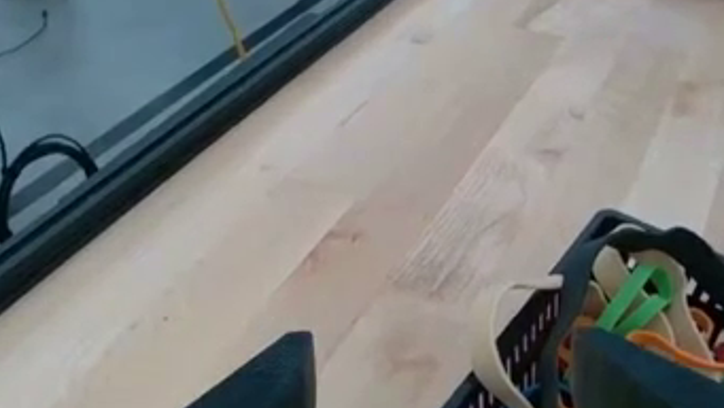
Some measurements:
**Question:** Guess how far point <691, 122> is from the lens.
a: 45 centimeters b: 19 centimeters c: 71 centimeters d: 29 centimeters
**Answer:** a

**Question:** How far from point <119, 281> is point <461, 394>?
a: 27 centimeters b: 38 centimeters c: 20 centimeters d: 54 centimeters
**Answer:** c

**Question:** How far is point <461, 394> from me, looking through this camera?
a: 24 centimeters b: 34 centimeters
**Answer:** a

**Question:** What is the depth value of point <642, 130>?
a: 45 centimeters b: 93 centimeters c: 193 centimeters
**Answer:** a

**Question:** Which one is closer up, point <584, 245> or point <119, 343>?
a: point <584, 245> b: point <119, 343>
**Answer:** a

**Question:** is point <119, 281> further away than 20 centimeters from cam
a: Yes b: No
**Answer:** a

**Question:** Between point <18, 326> and point <119, 343>, what's the distance?
a: 10 centimeters b: 5 centimeters
**Answer:** b

